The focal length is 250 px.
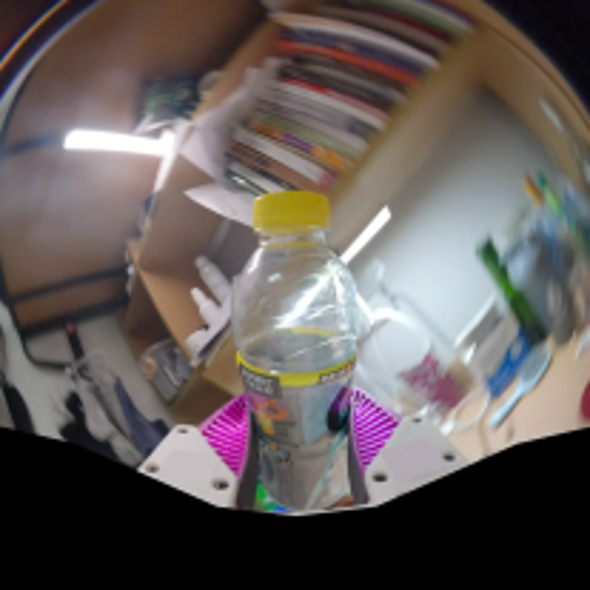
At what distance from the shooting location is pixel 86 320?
77.3 centimetres

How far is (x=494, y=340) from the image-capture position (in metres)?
0.332

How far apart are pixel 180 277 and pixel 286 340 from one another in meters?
0.716

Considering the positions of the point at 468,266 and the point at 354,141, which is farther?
the point at 468,266

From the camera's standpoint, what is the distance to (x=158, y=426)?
637mm

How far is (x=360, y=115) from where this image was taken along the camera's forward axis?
295 mm

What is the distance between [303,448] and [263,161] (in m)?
0.411

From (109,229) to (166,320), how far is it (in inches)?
15.55

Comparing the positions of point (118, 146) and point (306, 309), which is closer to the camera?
point (306, 309)

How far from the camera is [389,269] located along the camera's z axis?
26.14 inches

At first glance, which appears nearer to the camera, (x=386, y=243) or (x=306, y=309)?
(x=306, y=309)

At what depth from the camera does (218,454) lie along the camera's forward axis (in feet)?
0.249

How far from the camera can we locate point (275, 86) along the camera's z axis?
34.5 centimetres

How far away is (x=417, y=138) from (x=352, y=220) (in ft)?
0.637

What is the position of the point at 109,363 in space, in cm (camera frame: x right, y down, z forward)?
(-73.4, 27.5, 75.0)

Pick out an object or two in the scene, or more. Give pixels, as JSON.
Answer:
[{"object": "desk", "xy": [477, 243]}]

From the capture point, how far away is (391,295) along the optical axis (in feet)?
2.196

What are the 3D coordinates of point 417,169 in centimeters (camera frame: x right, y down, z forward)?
(33.7, -34.4, 56.2)
